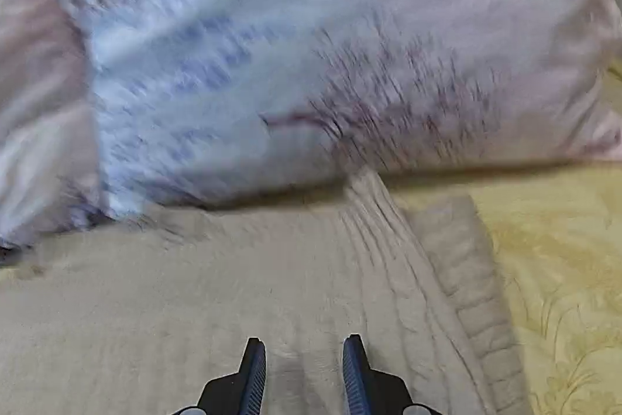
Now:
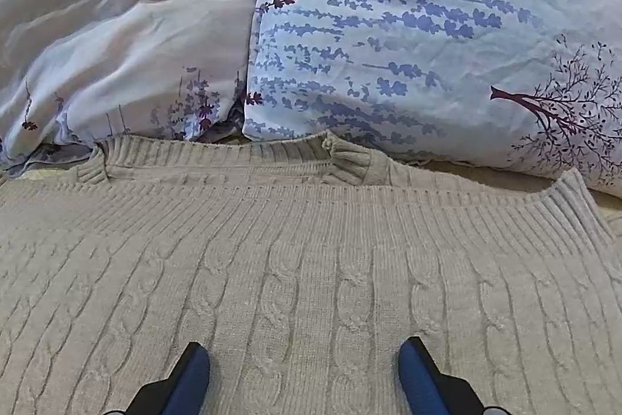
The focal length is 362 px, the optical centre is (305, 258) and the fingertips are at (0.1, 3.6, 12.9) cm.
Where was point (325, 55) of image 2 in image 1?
[131, 146]
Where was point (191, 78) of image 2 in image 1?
[65, 184]
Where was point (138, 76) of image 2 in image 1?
[32, 192]
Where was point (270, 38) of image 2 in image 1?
[100, 139]
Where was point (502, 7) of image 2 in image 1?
[249, 37]
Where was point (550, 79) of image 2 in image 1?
[325, 85]
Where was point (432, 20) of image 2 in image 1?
[194, 81]
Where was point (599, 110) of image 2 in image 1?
[400, 91]
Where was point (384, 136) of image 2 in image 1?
[197, 195]
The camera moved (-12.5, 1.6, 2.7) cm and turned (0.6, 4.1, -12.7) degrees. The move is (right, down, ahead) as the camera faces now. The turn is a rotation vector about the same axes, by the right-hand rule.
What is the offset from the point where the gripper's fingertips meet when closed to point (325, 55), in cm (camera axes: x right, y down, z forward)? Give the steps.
In image 1: (131, 146)
Lens distortion: too large to triangulate
Estimated depth ≈ 18.3 cm
Right of the camera ≈ 1.2 cm
Down from the camera ≈ -11.5 cm
Offset = (right, down, depth) - fingertips = (1.2, -11.5, 18.3) - (0.1, 3.6, 12.9) = (1.1, -15.1, 5.4) cm
Would the fingertips close on that exact spot? no
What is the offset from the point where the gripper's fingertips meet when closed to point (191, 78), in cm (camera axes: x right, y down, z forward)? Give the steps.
In image 1: (65, 184)
Lens distortion: too large to triangulate
Estimated depth ≈ 21.3 cm
Right of the camera ≈ -7.6 cm
Down from the camera ≈ -12.1 cm
Offset = (right, down, depth) - fingertips = (-7.6, -12.1, 21.3) - (0.1, 3.6, 12.9) = (-7.7, -15.7, 8.4) cm
Would the fingertips close on that exact spot? no
